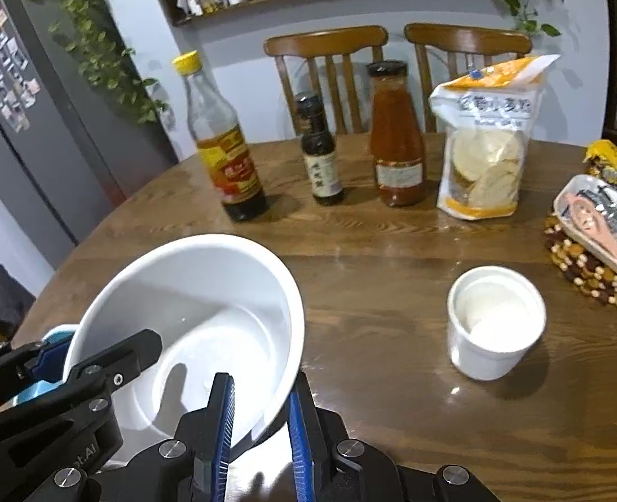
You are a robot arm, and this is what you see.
- viewer distance to the spot at <335, 319>: 0.342 metres
- viewer distance to the spot at <409, 421>: 0.252 metres
- viewer distance to the spot at <171, 321>: 0.167 metres
- viewer distance to the spot at <486, 288>: 0.276 metres
- viewer distance to the spot at <445, 480>: 0.062 metres
- viewer distance to the spot at <404, 190>: 0.429 metres
- the spot at <123, 352> depth: 0.130 metres
